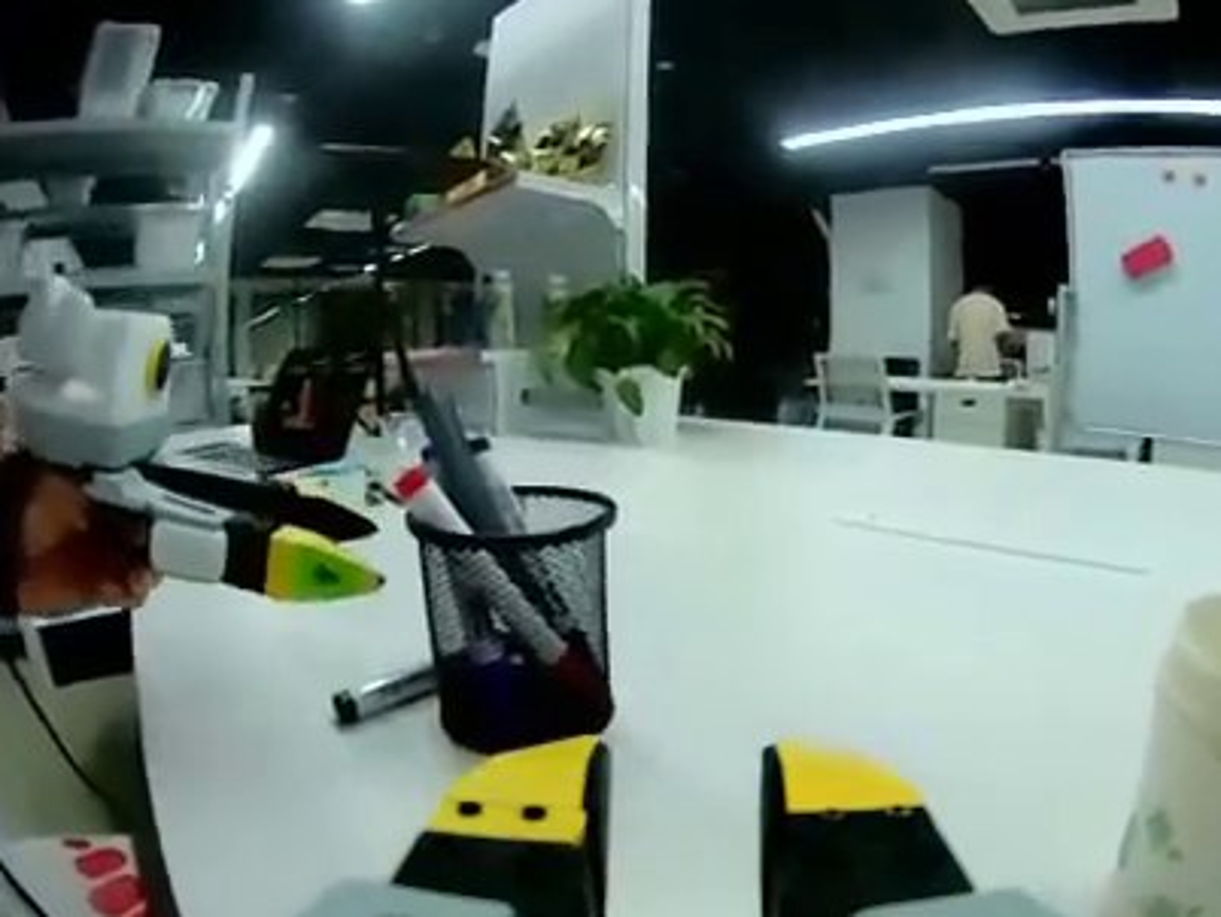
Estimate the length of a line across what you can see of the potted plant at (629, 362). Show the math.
Physical size ≈ 27.1 cm
Opposite edges: (557, 362), (703, 362)
Size in pixels = 703 - 557 = 146 px
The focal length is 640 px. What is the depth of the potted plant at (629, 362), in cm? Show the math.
Depth = focal length * physical size / size in pixels = 640 * 27.1 / 146 = 118.8 cm
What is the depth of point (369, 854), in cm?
16.3
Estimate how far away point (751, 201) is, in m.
5.691
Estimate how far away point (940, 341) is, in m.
5.782
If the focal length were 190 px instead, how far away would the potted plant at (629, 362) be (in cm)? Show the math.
Depth = focal length * physical size / size in pixels = 190 * 27.1 / 146 = 35.3 cm
